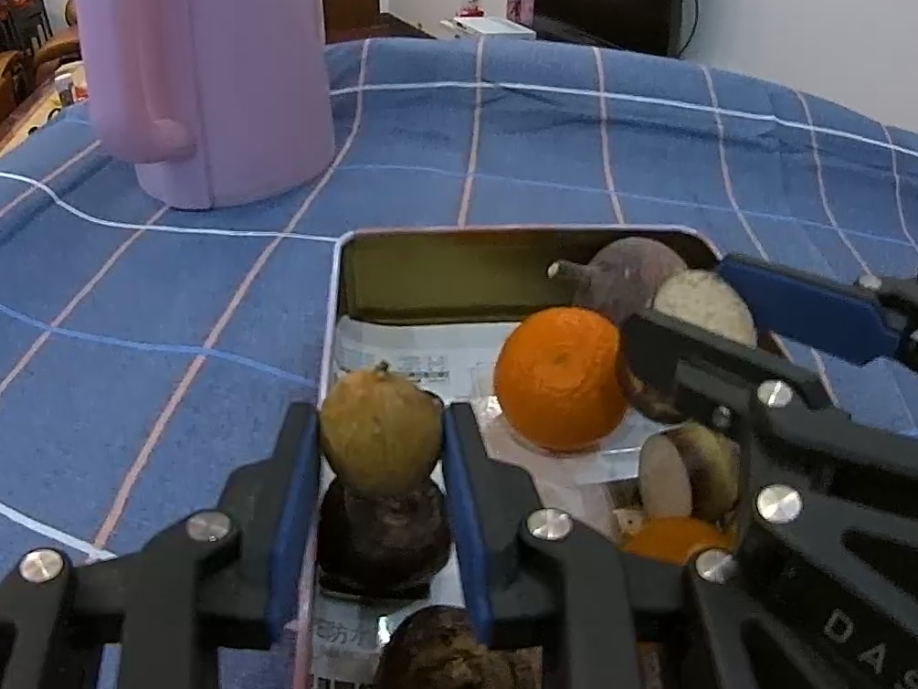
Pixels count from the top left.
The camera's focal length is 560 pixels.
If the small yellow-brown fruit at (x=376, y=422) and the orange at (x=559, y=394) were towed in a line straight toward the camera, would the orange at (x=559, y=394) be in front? no
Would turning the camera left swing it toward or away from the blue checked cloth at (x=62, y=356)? toward
